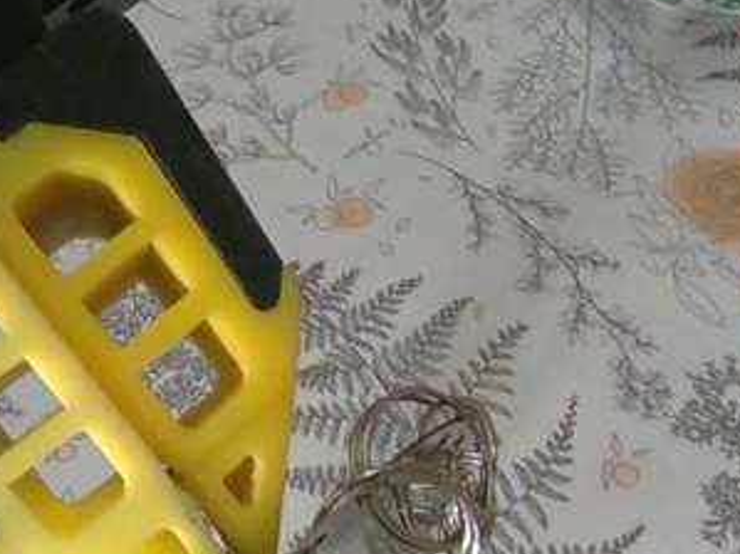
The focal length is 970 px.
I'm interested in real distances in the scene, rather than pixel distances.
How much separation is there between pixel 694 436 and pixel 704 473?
12 mm

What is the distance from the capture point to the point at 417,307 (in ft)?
1.065

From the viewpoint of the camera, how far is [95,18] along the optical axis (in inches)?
3.79

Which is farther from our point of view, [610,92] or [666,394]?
[610,92]

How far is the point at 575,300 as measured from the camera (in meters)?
0.329

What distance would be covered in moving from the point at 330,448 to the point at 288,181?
0.351 ft

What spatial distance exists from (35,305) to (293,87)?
0.962 ft

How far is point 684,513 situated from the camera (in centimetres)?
28.9

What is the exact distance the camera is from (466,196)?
352mm

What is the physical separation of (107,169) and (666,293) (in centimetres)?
26.3

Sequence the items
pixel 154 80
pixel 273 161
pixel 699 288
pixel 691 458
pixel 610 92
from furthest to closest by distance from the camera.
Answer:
pixel 610 92 > pixel 273 161 > pixel 699 288 > pixel 691 458 > pixel 154 80

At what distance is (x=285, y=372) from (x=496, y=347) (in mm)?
210

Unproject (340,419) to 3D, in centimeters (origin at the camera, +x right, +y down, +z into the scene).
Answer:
(-1.0, 4.4, 30.1)

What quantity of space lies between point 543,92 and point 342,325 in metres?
0.129

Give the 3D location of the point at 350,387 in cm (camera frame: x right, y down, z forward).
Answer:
(-0.7, 3.5, 30.7)

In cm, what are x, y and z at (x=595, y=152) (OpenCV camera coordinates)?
(8.0, -4.5, 36.5)

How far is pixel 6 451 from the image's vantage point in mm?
100

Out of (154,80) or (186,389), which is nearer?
(154,80)

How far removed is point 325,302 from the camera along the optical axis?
12.79 inches

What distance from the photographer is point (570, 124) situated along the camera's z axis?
373 millimetres

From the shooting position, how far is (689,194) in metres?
0.356

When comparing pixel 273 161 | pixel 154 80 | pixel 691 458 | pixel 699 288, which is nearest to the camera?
pixel 154 80

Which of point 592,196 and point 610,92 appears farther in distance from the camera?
point 610,92
